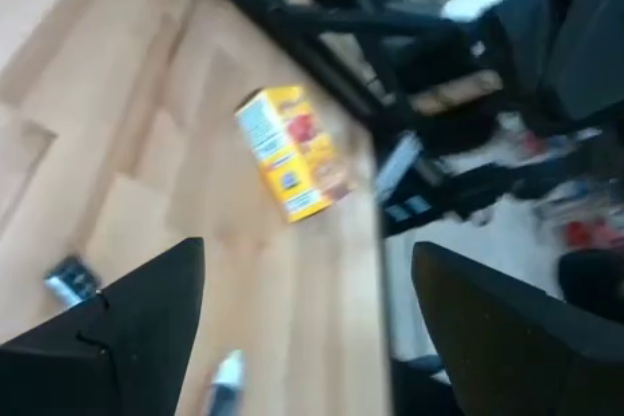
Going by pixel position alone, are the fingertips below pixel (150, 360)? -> no
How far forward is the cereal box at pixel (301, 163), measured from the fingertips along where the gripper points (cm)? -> 27 cm
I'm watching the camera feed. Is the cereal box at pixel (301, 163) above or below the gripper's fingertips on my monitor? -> above
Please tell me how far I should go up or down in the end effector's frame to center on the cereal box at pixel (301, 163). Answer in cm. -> down: 6 cm
